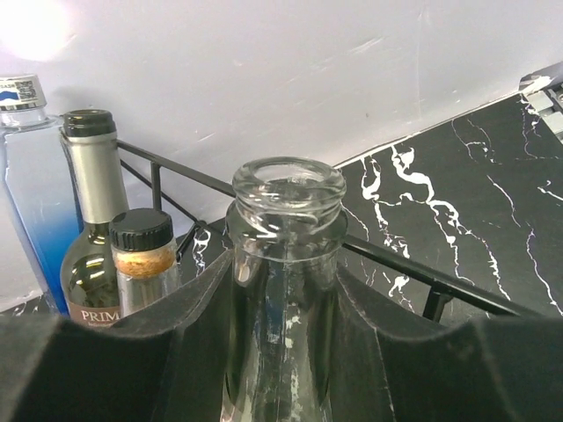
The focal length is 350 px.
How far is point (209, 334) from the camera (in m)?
0.083
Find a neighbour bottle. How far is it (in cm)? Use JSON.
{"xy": [286, 219], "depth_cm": 8.5}
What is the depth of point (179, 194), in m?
0.412
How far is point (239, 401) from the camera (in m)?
0.110
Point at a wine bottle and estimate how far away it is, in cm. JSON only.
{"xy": [89, 276], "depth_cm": 23.0}
